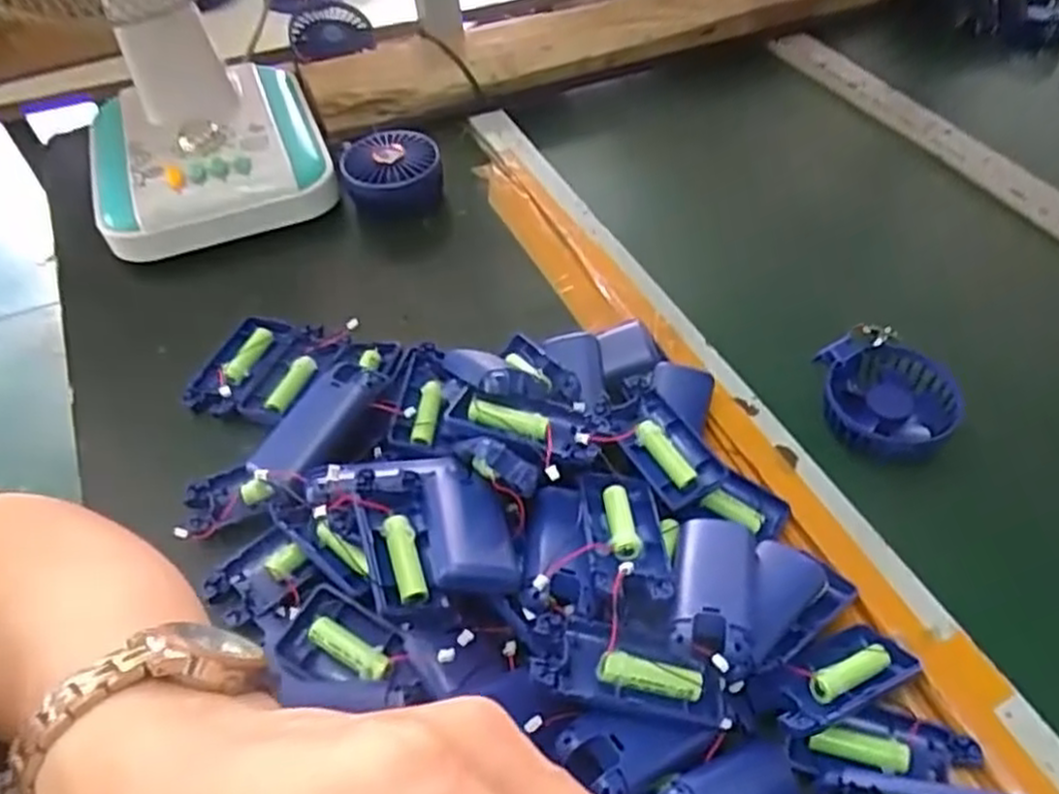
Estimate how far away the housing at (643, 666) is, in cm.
37.0
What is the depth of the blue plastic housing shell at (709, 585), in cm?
41.8
